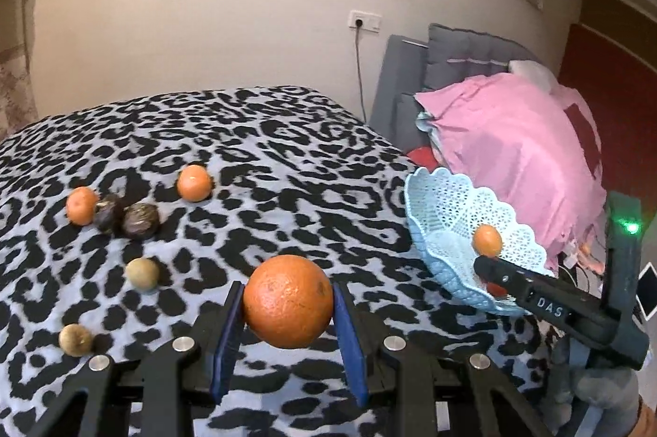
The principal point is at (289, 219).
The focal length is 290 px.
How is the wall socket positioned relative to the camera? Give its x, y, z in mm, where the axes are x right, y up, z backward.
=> 410, 953, -1162
